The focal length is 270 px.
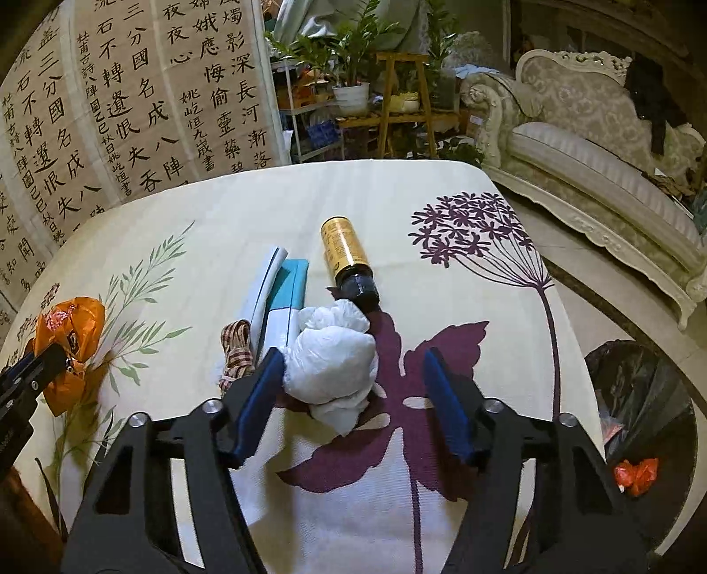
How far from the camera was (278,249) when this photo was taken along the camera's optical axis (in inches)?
6.82

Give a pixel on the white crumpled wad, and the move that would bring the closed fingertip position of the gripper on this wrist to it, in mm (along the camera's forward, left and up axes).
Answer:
(332, 358), offset (-26, 10, 8)

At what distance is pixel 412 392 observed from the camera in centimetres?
12.3

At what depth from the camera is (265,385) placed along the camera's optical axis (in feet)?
0.30

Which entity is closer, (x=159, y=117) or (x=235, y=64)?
(x=159, y=117)

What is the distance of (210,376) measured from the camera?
0.14 metres

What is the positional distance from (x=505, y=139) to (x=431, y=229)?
134.9 centimetres

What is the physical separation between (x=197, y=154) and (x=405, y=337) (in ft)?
3.00

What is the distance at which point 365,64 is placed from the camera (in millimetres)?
897

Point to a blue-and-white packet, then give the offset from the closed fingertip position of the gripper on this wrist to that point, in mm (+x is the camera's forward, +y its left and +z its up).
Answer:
(283, 292), offset (34, 45, 32)

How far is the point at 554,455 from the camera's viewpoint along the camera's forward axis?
4.9 cm

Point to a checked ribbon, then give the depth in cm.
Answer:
(238, 348), 12.7 cm

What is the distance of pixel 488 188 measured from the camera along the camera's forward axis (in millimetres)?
245

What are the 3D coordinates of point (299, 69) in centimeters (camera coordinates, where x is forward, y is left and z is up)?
(113.4, 30.4, 118.4)

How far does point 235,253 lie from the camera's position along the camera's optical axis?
0.680 feet

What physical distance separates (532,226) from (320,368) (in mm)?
1456

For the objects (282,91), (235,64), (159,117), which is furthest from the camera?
(282,91)

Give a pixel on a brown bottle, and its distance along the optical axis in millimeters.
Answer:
[347, 255], 162 millimeters

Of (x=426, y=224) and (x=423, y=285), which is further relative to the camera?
(x=426, y=224)

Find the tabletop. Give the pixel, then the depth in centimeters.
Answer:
[463,186], 24.7 centimeters

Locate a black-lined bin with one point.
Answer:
(641, 397)

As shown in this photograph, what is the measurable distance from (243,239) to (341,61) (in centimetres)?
112.5

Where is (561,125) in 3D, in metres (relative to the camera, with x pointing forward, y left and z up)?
(1.139, -1.328, 1.027)
